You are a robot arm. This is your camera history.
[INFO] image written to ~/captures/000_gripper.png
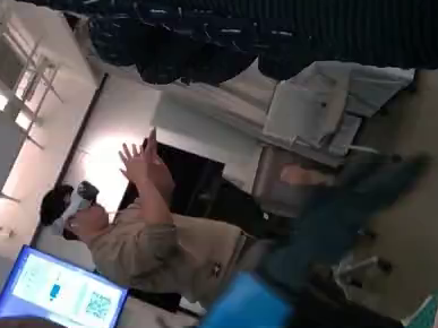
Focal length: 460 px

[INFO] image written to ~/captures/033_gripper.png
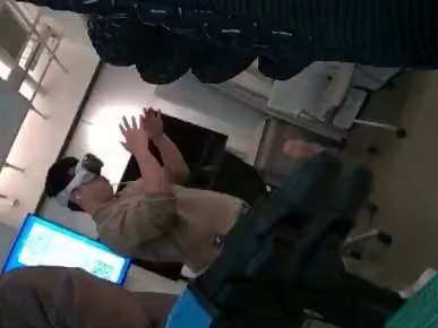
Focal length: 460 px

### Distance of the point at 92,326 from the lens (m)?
Roughly 0.70 m

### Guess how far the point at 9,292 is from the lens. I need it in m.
Roughly 0.73 m

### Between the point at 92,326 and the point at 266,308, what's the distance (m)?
Roughly 0.54 m

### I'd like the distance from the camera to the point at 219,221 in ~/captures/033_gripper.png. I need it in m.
Roughly 1.43 m

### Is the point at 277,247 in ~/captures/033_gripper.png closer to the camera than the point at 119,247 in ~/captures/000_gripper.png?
Yes

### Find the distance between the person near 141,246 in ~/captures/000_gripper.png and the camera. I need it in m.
Roughly 1.28 m

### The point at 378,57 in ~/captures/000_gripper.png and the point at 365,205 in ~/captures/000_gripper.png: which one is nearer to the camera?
The point at 378,57 in ~/captures/000_gripper.png

